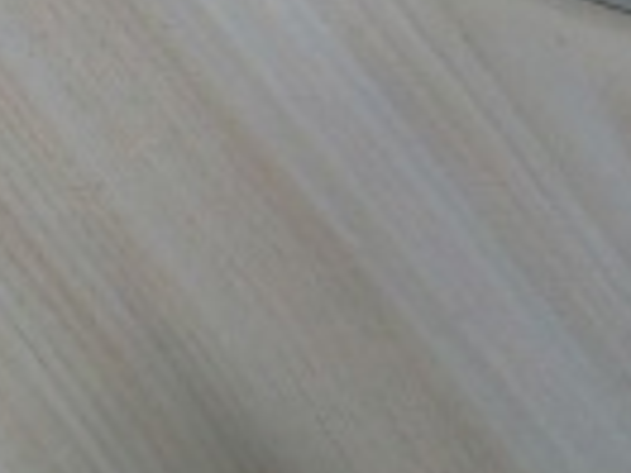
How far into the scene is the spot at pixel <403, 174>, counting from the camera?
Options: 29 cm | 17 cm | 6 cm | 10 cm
17 cm

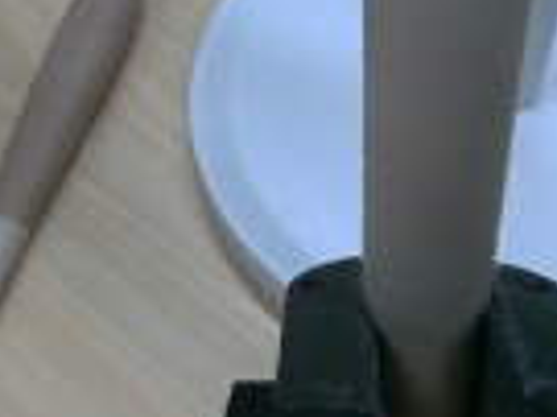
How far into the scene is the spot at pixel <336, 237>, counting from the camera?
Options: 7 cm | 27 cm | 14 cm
27 cm

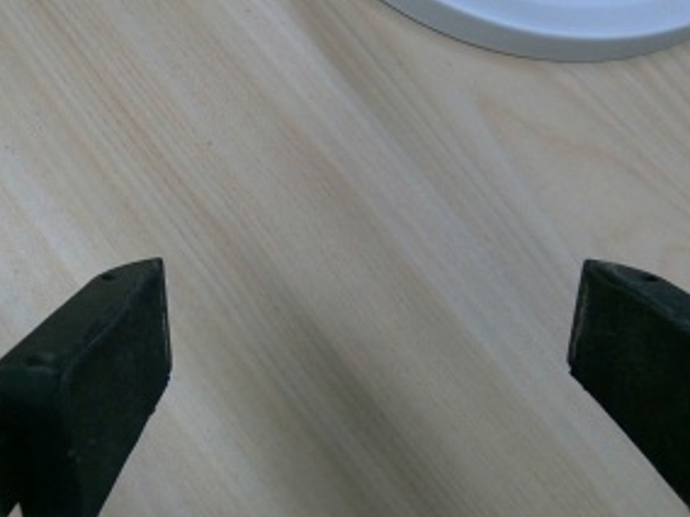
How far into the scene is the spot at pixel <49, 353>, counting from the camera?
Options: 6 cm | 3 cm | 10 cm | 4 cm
6 cm

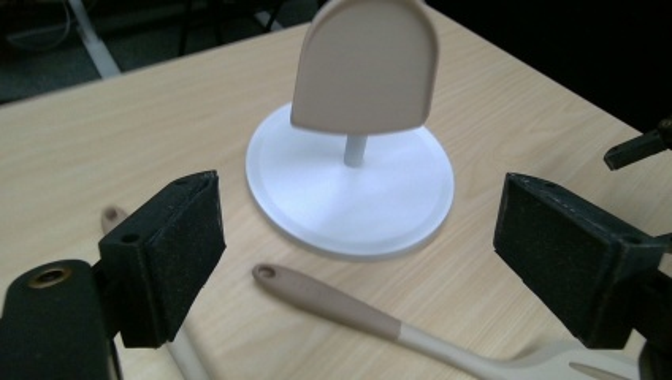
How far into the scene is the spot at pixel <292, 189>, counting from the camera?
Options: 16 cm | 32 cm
32 cm

